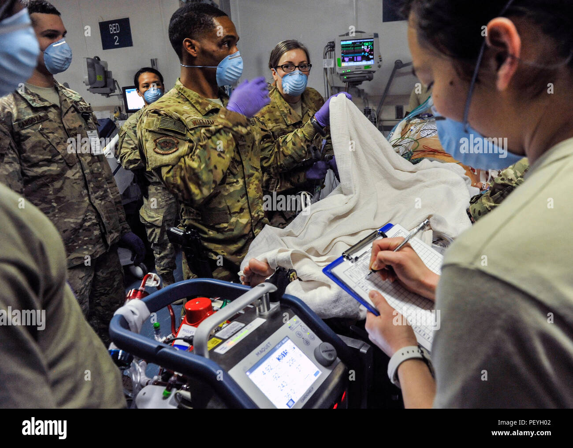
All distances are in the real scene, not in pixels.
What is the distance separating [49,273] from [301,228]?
110cm

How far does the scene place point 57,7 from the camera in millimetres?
4113

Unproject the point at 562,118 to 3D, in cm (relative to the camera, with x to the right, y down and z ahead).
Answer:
(37, -14, 50)

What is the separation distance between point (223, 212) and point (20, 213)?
120 centimetres

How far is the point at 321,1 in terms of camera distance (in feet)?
12.9

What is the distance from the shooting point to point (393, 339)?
0.77m

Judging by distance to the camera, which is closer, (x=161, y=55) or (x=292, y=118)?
(x=292, y=118)

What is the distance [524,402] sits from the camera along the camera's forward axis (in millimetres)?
434

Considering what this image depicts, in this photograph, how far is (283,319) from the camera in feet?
2.68

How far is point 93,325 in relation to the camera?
208 centimetres

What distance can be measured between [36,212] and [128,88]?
415 cm

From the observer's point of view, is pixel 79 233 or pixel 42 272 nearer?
pixel 42 272

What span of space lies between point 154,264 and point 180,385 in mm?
2923

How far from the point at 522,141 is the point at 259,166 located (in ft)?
4.41

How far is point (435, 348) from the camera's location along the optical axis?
1.54ft

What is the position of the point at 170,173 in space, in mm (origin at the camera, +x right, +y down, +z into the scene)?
(-448, -194, 1412)

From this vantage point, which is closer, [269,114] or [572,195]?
[572,195]

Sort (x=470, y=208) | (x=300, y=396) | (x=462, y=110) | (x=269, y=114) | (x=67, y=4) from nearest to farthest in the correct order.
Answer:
(x=462, y=110)
(x=300, y=396)
(x=470, y=208)
(x=269, y=114)
(x=67, y=4)

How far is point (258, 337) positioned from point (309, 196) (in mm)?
1475

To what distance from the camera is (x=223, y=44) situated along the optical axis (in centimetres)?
163

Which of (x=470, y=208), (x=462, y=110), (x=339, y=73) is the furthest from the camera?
(x=339, y=73)

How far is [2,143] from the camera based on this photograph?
1619mm

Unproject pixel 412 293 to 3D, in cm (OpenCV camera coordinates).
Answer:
(33, 18, 96)
